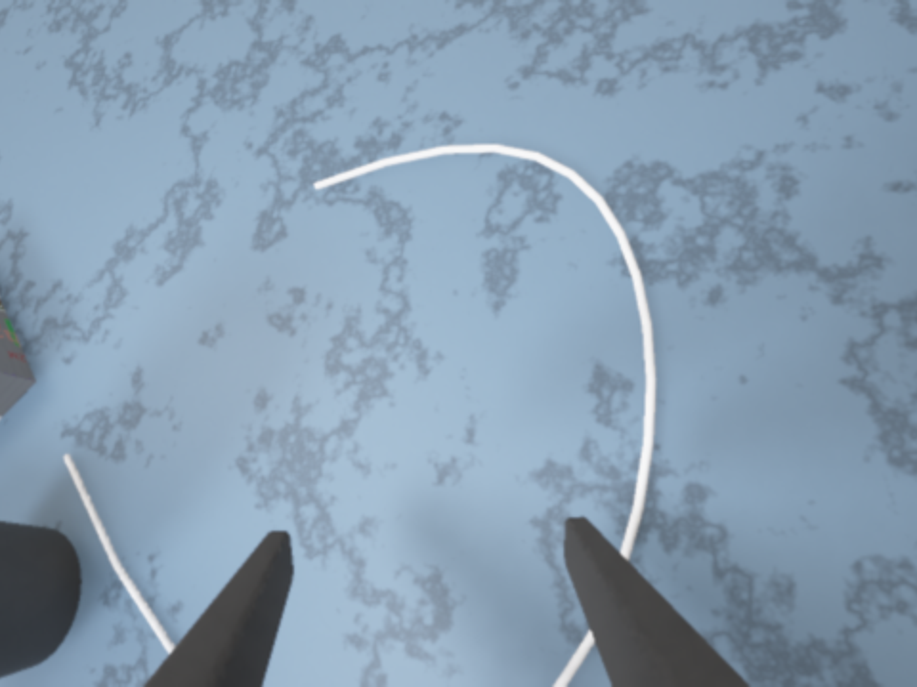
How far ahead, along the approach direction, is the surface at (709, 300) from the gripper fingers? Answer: 5.1cm
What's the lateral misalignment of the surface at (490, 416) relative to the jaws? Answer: Right: 2.5cm
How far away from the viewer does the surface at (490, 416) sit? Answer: 22.3cm
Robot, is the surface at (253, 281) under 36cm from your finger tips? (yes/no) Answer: Yes
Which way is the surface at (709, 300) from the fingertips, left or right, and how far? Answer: Right: 9.9cm
